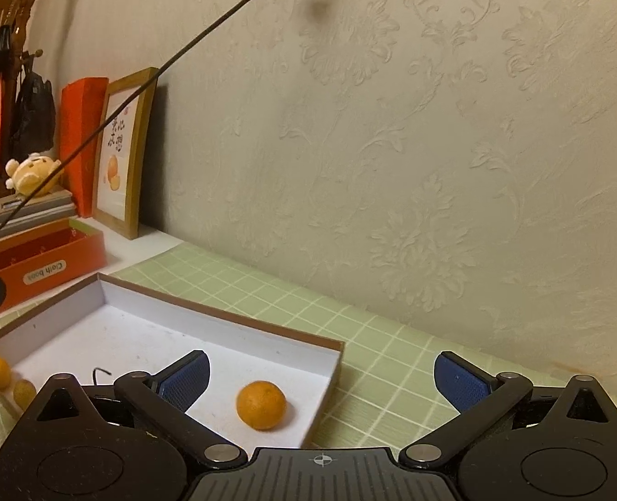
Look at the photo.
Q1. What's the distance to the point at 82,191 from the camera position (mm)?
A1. It's 762 mm away.

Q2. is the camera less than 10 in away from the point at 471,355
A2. no

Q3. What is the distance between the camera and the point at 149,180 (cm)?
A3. About 72 cm.

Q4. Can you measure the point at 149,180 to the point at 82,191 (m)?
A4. ~0.24 m

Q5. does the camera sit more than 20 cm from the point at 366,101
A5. yes

